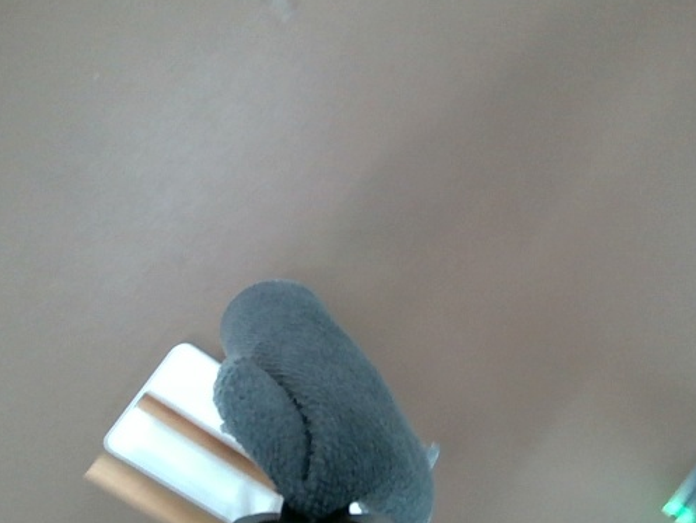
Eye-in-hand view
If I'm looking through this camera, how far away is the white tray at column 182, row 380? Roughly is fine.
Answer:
Close to 0.45 m.
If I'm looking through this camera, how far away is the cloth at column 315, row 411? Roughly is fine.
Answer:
Close to 0.13 m.
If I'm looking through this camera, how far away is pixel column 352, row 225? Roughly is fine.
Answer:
Close to 0.48 m.
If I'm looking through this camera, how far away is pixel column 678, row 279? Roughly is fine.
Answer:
Close to 0.56 m.
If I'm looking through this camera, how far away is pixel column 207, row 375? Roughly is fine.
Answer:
Close to 0.45 m.
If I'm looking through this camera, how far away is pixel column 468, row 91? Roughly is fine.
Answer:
Close to 0.50 m.
